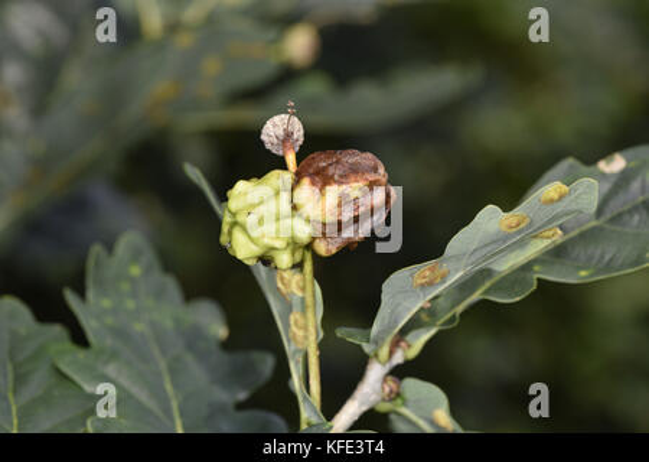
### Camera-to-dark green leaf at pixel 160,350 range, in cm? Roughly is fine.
Somewhere near 25 centimetres.

